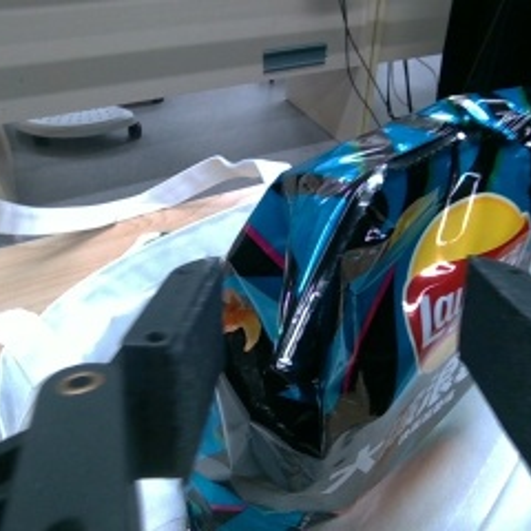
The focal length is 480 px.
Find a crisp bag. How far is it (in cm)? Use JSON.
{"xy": [421, 195], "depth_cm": 11.1}
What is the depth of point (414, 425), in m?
0.169
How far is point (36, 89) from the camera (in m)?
1.164
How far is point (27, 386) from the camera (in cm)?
22.1
